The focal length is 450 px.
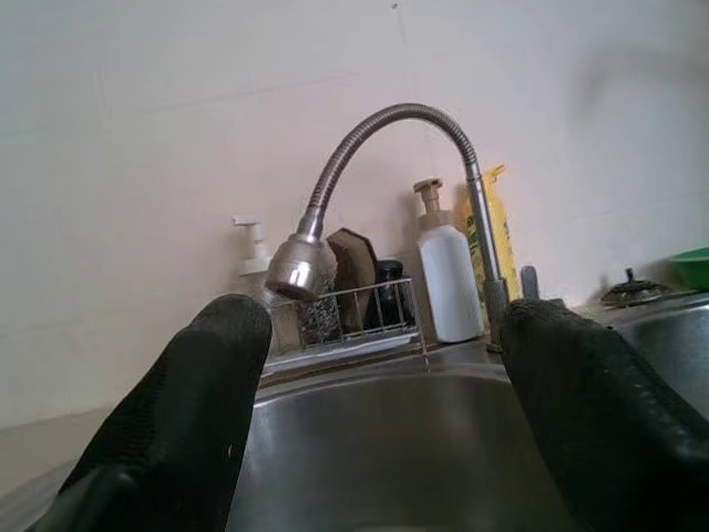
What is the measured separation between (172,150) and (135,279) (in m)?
0.165

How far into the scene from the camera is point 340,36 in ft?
1.881

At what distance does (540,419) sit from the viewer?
8.4cm

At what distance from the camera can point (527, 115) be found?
0.583 m

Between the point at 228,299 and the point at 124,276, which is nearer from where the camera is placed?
the point at 228,299

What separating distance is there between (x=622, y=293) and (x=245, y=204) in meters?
0.476

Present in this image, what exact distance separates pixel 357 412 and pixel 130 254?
13.12 inches

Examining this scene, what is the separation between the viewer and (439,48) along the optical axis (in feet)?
1.903

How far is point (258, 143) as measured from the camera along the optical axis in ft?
1.845

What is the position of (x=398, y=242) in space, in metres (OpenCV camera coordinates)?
(0.051, -0.031, 0.566)

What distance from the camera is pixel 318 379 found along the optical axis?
481mm

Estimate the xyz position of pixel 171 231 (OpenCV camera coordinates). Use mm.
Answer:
(-227, -44, 552)

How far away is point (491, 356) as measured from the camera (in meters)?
0.454

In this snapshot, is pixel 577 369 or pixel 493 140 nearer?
pixel 577 369

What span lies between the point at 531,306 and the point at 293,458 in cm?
40.2

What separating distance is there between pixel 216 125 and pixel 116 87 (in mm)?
131

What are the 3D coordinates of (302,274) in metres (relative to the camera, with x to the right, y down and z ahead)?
(-0.037, 0.005, 0.311)

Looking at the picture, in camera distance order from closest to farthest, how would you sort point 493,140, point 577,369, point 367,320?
point 577,369
point 367,320
point 493,140

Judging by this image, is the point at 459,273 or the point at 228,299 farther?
the point at 459,273

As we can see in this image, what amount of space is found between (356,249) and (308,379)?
14.7 cm

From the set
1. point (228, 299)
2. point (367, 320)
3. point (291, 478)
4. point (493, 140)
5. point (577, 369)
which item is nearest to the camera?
point (577, 369)

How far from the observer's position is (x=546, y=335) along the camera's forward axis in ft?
0.270

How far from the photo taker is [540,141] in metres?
0.583
